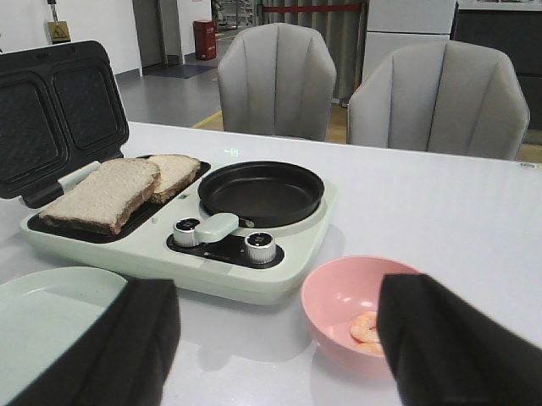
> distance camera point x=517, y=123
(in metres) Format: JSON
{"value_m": 1.07}
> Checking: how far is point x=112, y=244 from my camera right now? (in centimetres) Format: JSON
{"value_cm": 46}
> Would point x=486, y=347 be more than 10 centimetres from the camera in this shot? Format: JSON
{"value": false}
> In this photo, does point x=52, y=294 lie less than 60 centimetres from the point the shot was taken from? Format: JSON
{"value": true}
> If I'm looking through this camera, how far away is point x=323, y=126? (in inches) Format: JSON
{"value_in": 68}
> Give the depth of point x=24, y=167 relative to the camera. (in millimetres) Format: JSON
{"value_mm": 527}
